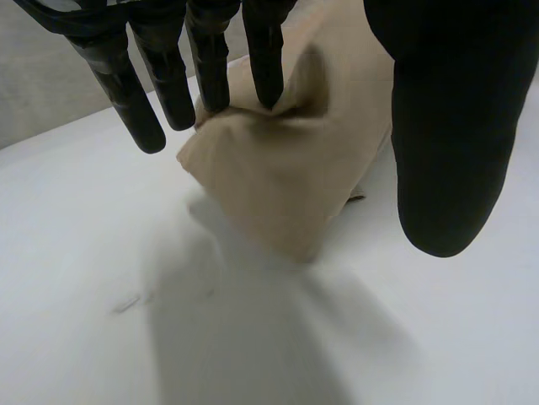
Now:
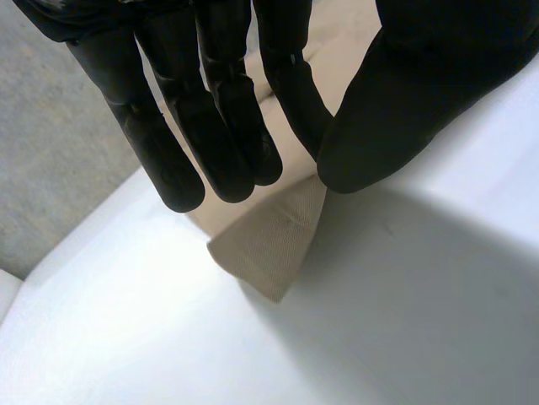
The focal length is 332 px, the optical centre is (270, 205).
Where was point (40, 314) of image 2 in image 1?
[17, 182]
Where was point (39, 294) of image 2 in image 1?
[12, 169]
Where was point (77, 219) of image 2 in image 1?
[55, 123]
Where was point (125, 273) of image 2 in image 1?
[115, 167]
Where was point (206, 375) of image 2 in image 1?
[178, 221]
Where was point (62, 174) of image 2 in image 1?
[58, 78]
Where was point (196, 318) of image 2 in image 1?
[175, 197]
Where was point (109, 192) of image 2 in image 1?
[94, 111]
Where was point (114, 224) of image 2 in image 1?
[102, 135]
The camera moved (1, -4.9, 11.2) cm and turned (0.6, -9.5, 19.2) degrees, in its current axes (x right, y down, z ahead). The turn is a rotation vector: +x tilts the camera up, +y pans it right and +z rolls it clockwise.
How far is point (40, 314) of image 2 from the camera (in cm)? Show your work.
In image 1: (17, 182)
Lens distortion: small
Without the rotation = (17, 182) rotated by (-0.6, 9.5, -19.2) degrees = (100, 255)
Parallax in x = 100 - 40 = 60 px
Pixels from centre = 100 - 270 = -170 px
Depth = (focal length × move right - pixels from centre × move ahead) / parallax = (332 × 1 - (-170) × 11.2) / 60 = (332 - (-1904)) / 60 = 2236 / 60 = 37.3 cm
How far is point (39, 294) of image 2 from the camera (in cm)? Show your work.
In image 1: (12, 169)
Lens distortion: small
Without the rotation = (12, 169) rotated by (-0.6, 9.5, -19.2) degrees = (93, 245)
Parallax in x = 93 - 39 = 54 px
Pixels from centre = 93 - 270 = -177 px
Depth = (focal length × move right - pixels from centre × move ahead) / parallax = (332 × 1 - (-177) × 11.2) / 54 = (332 - (-1982.4)) / 54 = 2314.4 / 54 = 42.9 cm
